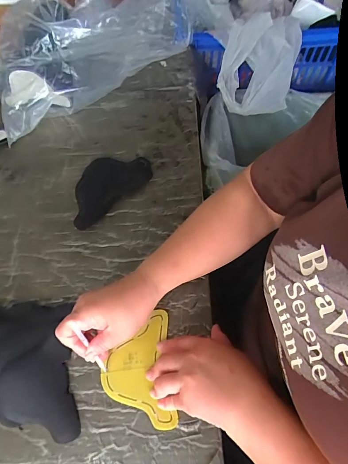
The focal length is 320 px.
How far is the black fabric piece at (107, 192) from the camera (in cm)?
55.7
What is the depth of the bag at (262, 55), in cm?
67.5
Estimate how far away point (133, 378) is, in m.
0.410
